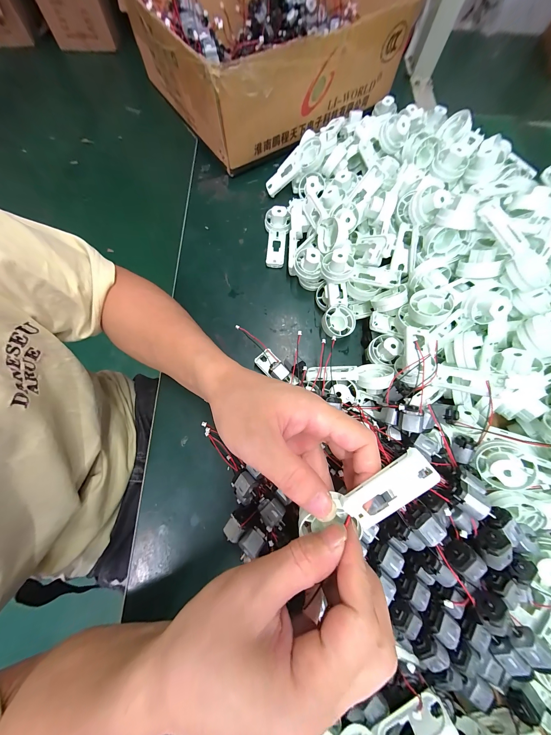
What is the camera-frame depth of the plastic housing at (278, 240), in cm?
34.8
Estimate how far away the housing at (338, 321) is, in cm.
30.6
